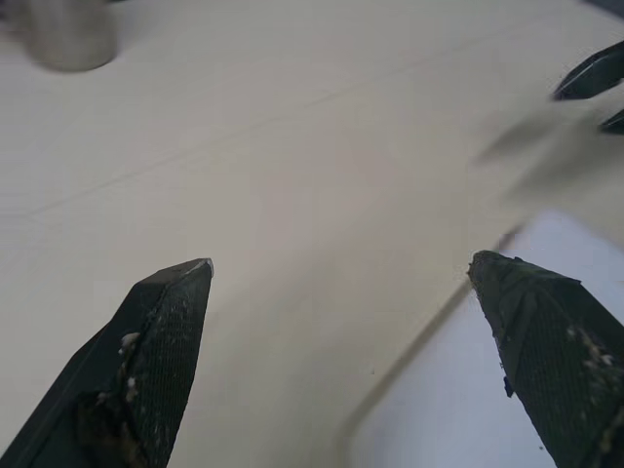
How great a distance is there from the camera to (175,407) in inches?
2.92

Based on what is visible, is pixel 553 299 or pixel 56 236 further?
pixel 56 236

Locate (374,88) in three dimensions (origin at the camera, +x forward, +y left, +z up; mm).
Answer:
(356, -59, 137)

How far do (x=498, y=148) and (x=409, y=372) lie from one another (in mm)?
215

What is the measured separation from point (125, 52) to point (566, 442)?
40.0 cm

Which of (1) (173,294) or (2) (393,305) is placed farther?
(2) (393,305)

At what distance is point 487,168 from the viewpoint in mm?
301

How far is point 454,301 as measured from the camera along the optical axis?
0.225 meters

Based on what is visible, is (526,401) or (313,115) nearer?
(526,401)

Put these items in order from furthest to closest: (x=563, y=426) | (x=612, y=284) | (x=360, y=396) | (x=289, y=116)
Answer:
(x=289, y=116)
(x=612, y=284)
(x=360, y=396)
(x=563, y=426)

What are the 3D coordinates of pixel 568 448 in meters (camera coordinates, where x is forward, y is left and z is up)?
(0.065, -0.044, -0.037)

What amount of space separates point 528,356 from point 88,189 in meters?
0.256

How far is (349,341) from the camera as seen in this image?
0.657ft

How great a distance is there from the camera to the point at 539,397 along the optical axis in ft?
0.238

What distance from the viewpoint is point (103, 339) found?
0.063m

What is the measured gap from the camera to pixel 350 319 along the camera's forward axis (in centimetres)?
20.9

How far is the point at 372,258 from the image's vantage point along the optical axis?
236 millimetres

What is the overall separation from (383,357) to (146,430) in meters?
0.154

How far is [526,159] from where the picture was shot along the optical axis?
0.313 metres

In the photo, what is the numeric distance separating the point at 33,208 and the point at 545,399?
10.55 inches

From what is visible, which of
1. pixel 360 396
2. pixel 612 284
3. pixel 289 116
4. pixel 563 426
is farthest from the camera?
pixel 289 116

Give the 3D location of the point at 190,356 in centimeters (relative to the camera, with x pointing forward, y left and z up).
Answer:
(8.4, 2.7, -2.7)
